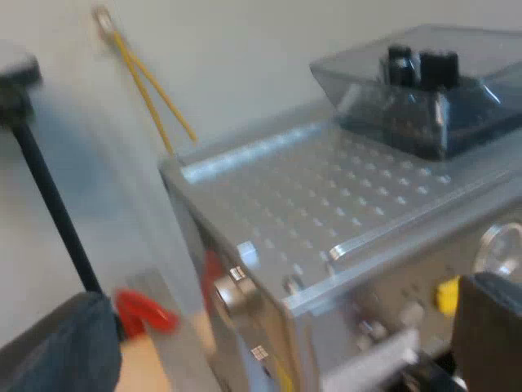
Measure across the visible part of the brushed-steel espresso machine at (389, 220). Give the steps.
Physical size ≈ 25.7 cm
Opposite edges: (323, 60), (444, 352)
Size in the image = √((444 − 323)² + (352 − 60)²) = 316 px
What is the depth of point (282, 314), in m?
0.259
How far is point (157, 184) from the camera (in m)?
1.095
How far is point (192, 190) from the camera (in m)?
0.391
